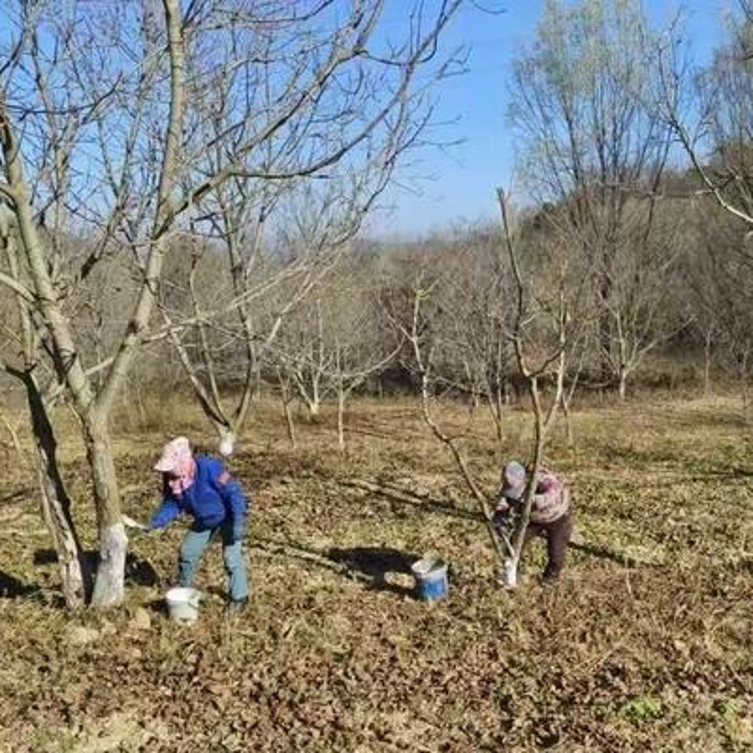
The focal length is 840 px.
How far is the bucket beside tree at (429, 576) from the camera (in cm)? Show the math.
Edge pixels: (429, 556), (429, 601)
Physical span ≈ 31.7 cm
Apparent span = 601 - 556 = 45 px
Distance = focal length · physical span / apparent span = 840 · 31.7 / 45 = 591.7 cm
